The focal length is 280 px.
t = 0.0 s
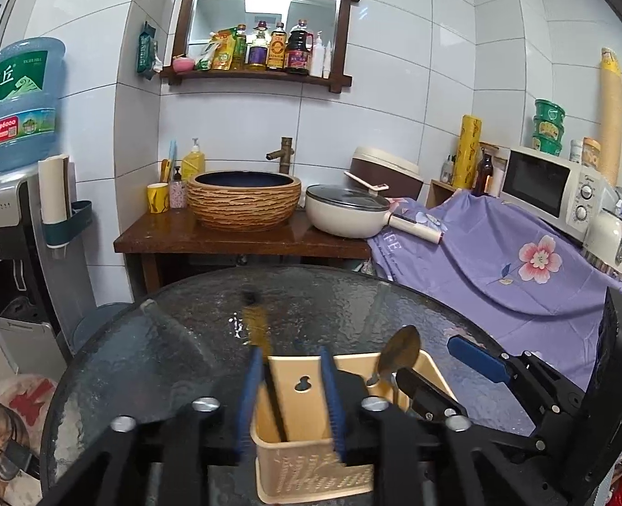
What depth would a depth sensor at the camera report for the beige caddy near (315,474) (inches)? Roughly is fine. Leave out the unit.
6
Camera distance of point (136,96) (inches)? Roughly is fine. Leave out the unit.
27
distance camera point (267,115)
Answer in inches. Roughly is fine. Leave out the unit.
41
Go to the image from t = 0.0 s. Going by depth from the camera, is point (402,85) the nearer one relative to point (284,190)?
Nope
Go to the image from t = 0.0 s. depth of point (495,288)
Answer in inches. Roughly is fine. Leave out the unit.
28
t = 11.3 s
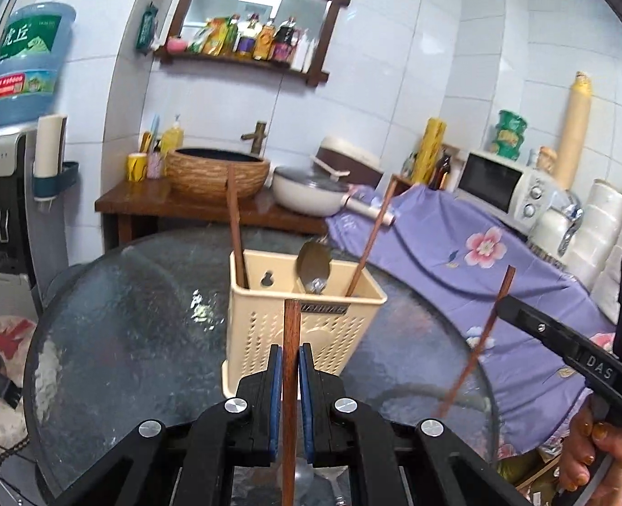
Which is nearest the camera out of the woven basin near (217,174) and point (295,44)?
woven basin near (217,174)
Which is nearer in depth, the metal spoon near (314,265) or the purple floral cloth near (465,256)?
metal spoon
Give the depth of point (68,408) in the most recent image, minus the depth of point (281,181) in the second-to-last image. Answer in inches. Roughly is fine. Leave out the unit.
-33
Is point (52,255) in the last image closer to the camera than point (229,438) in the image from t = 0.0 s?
Nope
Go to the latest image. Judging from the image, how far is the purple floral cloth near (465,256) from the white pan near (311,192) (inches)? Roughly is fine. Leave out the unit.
23
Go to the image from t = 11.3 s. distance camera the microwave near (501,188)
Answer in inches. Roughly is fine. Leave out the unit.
35
